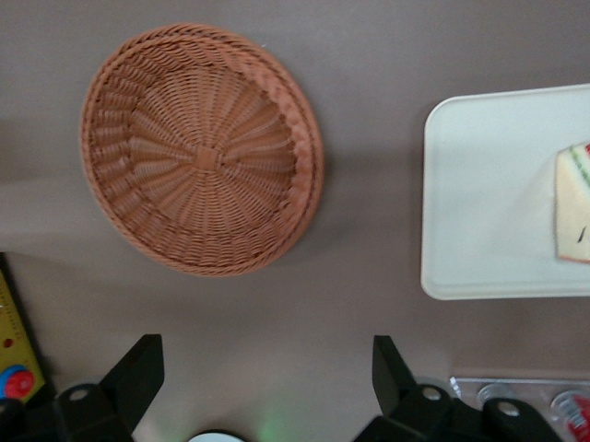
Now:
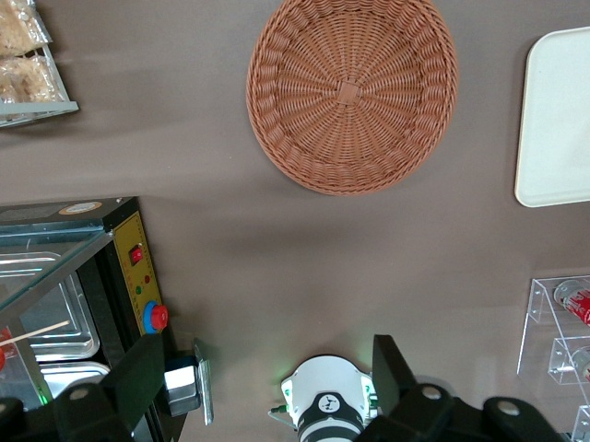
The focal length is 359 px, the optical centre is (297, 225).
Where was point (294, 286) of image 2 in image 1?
[178, 357]
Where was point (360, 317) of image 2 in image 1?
[253, 396]
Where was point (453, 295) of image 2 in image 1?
[357, 384]
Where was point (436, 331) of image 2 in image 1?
[341, 421]
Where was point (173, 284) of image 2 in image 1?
[52, 342]
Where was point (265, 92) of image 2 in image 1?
[110, 154]
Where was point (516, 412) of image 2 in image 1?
on the gripper
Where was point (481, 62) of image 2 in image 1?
[370, 127]
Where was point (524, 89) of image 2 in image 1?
[425, 162]
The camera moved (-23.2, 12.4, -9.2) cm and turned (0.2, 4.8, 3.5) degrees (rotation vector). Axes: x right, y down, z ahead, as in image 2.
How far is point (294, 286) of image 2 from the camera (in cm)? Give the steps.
Same point in image 1: (178, 357)
Lens distortion: small
With the camera's turn undone = (178, 357) rotated by (-0.2, -4.8, -3.5) degrees = (152, 371)
Shift in x = 152 − 294 = -142 px
Pixels from centre = 152 − 297 = -145 px
Depth = (focal length × move right − pixels from centre × move ahead) / shift = (359 × (-23.2) − (-145) × (-9.2)) / (-142) = (-8328.8 − 1334) / (-142) = -9662.8 / (-142) = 68.0 cm
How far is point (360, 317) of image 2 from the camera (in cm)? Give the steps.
Same point in image 1: (253, 396)
Lens distortion: small
With the camera's turn undone = (253, 396) rotated by (-0.2, -4.8, -3.5) degrees = (233, 403)
Shift in x = 233 − 360 = -127 px
Pixels from centre = 233 − 297 = -64 px
Depth = (focal length × move right − pixels from centre × move ahead) / shift = (359 × (-23.2) − (-64) × (-9.2)) / (-127) = (-8328.8 − 588.8) / (-127) = -8917.6 / (-127) = 70.2 cm
